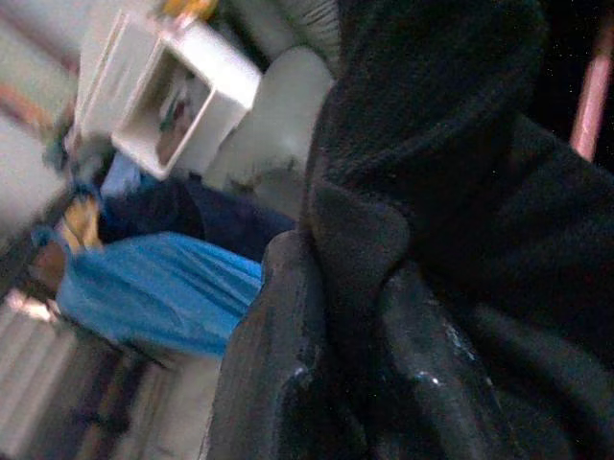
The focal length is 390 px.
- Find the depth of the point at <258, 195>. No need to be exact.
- About 101 cm.
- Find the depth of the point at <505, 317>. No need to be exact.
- About 9 cm.
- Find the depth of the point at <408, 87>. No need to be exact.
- About 6 cm.
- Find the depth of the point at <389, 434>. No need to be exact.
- About 6 cm.
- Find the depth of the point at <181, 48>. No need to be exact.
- About 102 cm.
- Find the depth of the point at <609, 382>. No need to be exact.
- About 9 cm.
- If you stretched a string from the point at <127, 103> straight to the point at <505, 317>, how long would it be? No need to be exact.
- About 122 cm.
